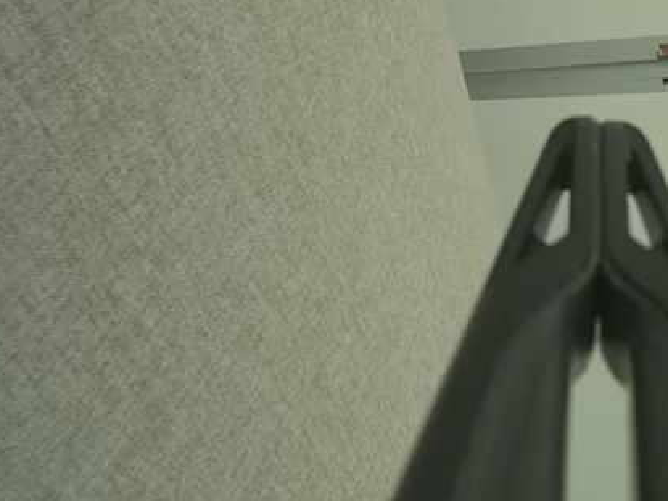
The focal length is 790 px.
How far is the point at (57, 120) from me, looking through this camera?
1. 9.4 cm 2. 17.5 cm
2.
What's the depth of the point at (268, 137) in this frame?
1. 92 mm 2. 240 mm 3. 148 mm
2.
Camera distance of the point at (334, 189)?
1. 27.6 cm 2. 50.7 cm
1.
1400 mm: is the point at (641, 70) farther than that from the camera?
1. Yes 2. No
2.
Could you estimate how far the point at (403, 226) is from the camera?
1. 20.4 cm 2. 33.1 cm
2.
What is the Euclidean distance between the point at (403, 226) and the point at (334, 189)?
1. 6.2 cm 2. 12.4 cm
1.
